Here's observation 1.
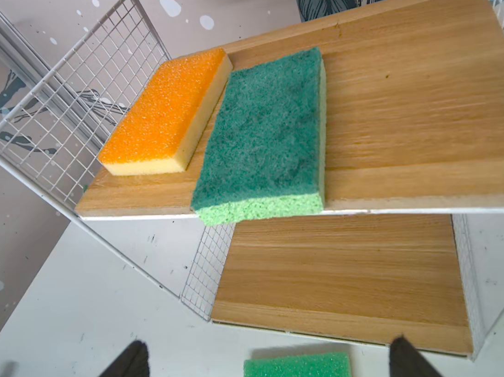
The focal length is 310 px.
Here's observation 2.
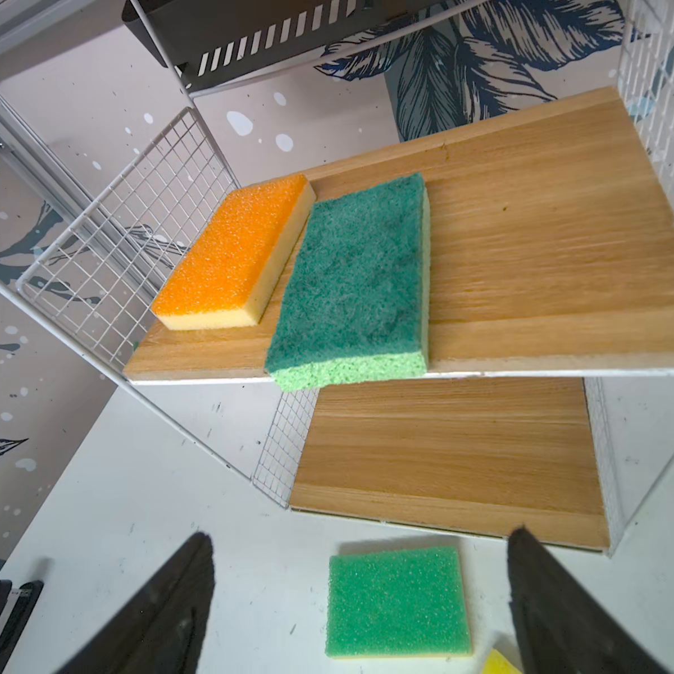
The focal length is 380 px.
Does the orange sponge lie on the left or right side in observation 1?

left

